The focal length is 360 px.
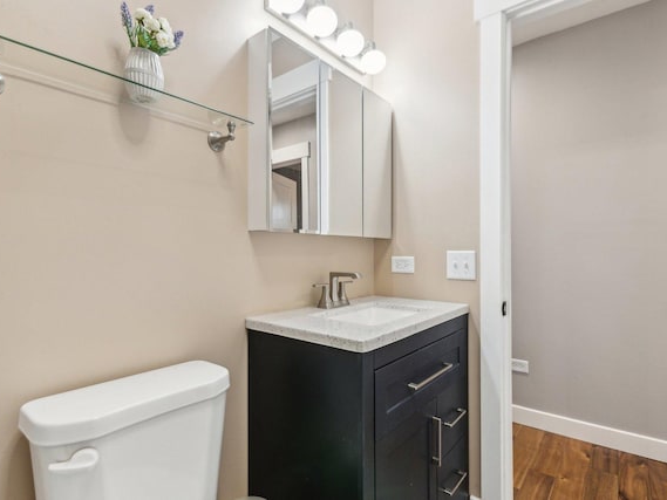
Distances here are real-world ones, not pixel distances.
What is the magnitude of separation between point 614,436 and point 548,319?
71 centimetres

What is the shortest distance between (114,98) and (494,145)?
4.36ft

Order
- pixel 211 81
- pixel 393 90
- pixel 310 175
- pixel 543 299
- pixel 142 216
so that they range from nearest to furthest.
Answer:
pixel 142 216, pixel 211 81, pixel 310 175, pixel 393 90, pixel 543 299

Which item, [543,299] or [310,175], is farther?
[543,299]

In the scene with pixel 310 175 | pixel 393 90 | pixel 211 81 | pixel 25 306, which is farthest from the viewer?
pixel 393 90

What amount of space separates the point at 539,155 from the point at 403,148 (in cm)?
112

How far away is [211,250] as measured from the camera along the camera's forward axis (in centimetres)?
116

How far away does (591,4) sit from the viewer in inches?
78.2

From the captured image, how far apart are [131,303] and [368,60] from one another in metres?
1.46

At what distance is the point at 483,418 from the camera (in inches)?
58.9

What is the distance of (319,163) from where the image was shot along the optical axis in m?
1.44

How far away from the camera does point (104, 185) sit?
931mm

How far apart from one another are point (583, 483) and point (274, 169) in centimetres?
206

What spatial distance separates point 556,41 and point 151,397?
2820 mm

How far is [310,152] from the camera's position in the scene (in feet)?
4.62

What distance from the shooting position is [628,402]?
2.03 metres

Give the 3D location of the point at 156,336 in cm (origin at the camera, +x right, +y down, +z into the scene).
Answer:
(-50, 24, 103)

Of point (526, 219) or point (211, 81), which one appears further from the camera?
point (526, 219)

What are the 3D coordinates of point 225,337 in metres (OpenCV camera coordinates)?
(-0.35, 0.29, 1.20)

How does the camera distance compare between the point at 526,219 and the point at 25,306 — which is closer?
the point at 25,306

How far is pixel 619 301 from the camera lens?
2.05 metres

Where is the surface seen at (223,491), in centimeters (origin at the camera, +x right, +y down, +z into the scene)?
(-35, 78, 118)

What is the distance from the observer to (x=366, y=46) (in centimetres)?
171
